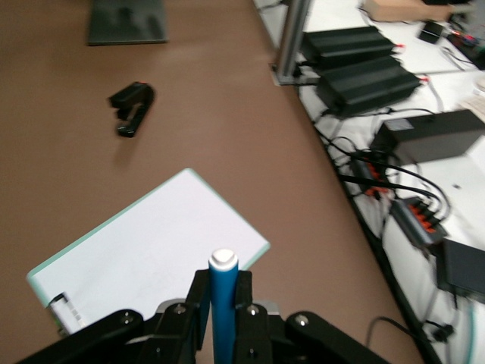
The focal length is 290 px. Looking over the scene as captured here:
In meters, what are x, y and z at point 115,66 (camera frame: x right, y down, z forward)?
(-0.326, -0.294, 0.732)

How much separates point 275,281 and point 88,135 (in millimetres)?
468

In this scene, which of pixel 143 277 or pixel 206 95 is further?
pixel 206 95

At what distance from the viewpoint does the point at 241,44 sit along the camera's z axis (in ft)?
2.766

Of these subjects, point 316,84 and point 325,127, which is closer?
point 325,127

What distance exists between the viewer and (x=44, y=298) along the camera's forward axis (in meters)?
0.418

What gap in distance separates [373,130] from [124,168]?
568 millimetres

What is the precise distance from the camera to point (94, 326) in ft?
0.345

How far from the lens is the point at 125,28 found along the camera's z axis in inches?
32.17

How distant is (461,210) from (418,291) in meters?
0.220

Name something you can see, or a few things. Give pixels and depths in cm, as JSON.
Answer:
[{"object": "blue marker", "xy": [223, 296], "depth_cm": 15.2}]

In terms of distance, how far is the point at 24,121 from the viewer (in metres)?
0.602

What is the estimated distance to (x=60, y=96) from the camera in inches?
25.75

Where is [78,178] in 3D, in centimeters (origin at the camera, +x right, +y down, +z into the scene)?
(-30.7, -0.9, 53.9)

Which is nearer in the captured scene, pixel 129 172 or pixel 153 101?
pixel 129 172

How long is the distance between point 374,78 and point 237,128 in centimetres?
37.0

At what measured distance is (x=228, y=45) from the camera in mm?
834

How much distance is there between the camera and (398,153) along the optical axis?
0.597 m
